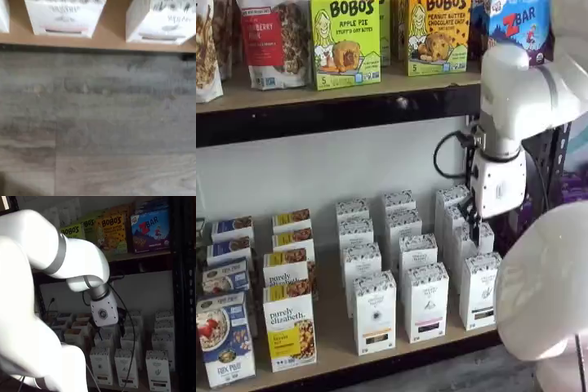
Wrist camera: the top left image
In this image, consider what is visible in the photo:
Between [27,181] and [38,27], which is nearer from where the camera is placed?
[38,27]

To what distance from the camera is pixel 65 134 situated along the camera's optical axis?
0.673 meters

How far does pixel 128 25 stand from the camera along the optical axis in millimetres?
616

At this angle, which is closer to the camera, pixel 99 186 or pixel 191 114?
pixel 99 186

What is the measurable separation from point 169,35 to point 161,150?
0.270 meters

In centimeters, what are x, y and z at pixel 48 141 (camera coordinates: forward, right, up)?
(66.6, -11.0, -9.8)

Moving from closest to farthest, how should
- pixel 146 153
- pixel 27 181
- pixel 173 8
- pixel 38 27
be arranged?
1. pixel 173 8
2. pixel 38 27
3. pixel 27 181
4. pixel 146 153

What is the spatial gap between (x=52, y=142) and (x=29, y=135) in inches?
2.08

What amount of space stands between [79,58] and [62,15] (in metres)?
0.209

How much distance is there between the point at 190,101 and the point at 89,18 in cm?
34.8

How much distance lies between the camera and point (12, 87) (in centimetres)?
67.0

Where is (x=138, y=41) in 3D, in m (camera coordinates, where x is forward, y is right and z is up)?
(0.636, 0.085, 0.120)

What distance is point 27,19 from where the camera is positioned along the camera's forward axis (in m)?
0.619

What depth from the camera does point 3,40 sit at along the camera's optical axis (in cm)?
61.1

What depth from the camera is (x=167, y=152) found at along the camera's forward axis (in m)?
0.702

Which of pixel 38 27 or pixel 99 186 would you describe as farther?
pixel 99 186

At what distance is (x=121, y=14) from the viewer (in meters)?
0.649

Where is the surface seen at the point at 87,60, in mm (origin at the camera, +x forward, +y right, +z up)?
(702, -25, 89)

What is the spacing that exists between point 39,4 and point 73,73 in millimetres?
257

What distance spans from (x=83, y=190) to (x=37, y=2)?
41.3 cm

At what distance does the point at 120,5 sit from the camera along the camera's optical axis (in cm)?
64.9

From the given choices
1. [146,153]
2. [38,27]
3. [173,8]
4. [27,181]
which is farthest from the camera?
[146,153]

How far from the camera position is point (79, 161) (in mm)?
670
